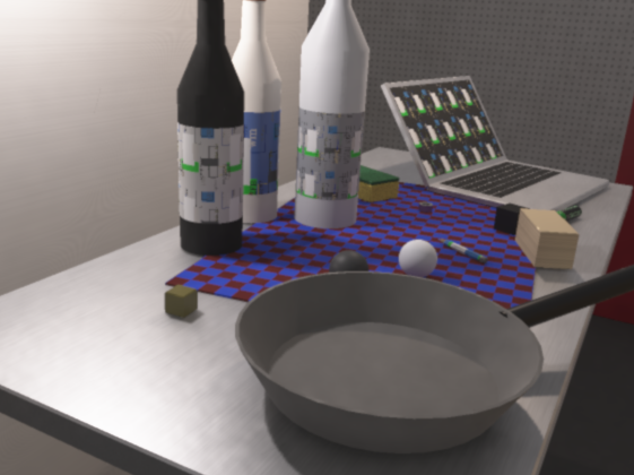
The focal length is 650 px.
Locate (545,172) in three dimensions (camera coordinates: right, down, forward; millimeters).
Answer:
(426, -121, 1227)

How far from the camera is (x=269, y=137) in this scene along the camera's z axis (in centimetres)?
86.6

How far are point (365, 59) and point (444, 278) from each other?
0.301 m

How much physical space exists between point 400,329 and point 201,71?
1.146 ft

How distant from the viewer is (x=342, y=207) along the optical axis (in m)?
0.886

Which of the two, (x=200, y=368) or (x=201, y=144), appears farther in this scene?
(x=201, y=144)

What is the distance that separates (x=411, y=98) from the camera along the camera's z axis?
3.779 feet

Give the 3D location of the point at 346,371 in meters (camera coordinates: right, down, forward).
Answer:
(0.024, 0.110, 0.534)

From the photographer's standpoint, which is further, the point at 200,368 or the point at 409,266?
the point at 409,266

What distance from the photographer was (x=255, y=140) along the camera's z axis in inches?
33.77

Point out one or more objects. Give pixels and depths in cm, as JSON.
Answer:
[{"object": "pencil", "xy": [465, 251], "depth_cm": 81.8}, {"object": "bottle", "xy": [331, 114], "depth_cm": 83.9}, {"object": "block", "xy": [546, 239], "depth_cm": 78.0}]

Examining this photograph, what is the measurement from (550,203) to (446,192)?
0.162 metres

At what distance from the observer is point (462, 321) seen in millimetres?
592

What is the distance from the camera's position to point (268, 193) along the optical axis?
35.11 inches

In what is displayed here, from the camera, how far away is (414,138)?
1114mm

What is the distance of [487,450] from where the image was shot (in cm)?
45.7

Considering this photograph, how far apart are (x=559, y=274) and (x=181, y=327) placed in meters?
0.455
